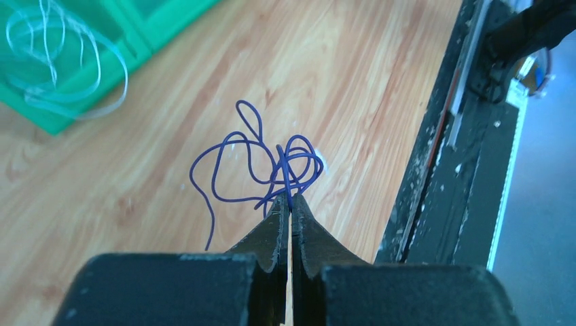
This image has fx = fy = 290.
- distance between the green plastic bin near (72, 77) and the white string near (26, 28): 8.6 centimetres.
